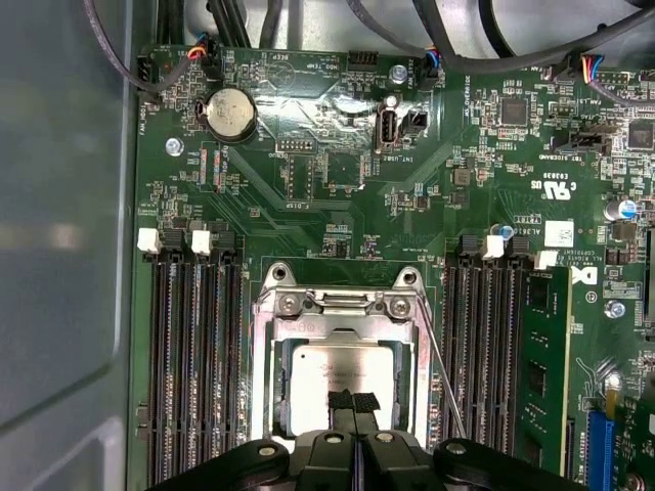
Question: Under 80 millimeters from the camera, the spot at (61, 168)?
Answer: Nope.

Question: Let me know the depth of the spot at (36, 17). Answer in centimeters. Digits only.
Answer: 11.3

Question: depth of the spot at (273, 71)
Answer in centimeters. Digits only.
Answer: 17.3

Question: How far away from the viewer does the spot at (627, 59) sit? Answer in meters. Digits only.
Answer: 0.191

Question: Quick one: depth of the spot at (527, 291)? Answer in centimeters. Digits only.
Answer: 16.9

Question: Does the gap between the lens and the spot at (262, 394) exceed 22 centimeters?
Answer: Nope.

